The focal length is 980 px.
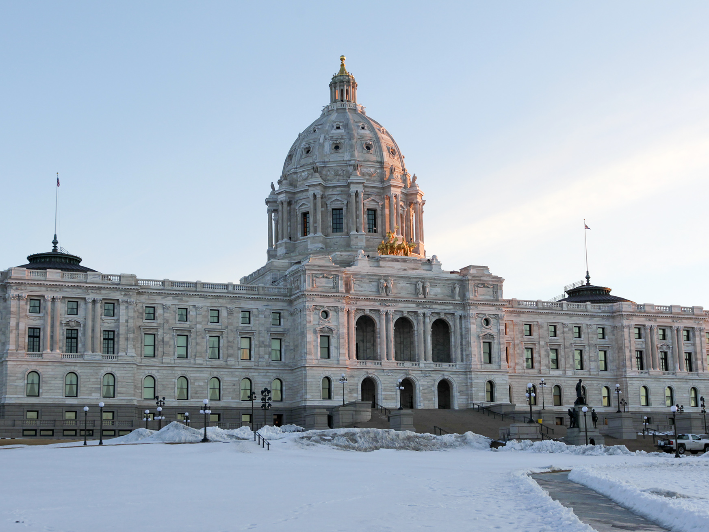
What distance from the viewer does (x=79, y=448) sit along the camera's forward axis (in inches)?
2035

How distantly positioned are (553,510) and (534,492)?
15.4 ft

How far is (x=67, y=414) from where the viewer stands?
7841cm

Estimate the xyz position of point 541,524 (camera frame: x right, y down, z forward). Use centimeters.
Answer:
(436, 601, 2292)

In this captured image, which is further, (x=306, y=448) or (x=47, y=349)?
(x=47, y=349)

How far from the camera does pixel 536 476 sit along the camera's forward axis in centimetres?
3782

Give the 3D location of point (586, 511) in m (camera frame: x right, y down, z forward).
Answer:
(6.08, 6.46, 25.86)

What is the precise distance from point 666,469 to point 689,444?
18449 mm

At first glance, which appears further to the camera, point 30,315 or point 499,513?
point 30,315

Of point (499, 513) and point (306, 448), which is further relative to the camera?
point (306, 448)

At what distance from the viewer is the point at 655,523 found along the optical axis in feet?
78.3

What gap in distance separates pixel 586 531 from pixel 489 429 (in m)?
56.1

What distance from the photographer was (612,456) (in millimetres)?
54157

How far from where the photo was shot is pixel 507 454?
2177 inches

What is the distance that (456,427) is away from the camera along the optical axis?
75702 millimetres

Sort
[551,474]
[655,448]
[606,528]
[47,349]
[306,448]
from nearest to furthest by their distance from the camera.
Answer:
[606,528] < [551,474] < [306,448] < [655,448] < [47,349]

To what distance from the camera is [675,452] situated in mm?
55555

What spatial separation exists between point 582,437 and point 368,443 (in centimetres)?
1502

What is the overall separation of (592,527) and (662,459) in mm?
30259

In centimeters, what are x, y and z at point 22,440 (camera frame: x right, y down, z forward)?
(-2105, 1110, 6147)

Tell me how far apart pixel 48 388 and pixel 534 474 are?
165 ft

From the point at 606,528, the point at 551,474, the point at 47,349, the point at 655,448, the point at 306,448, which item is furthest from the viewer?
the point at 47,349

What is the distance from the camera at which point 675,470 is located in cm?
4211
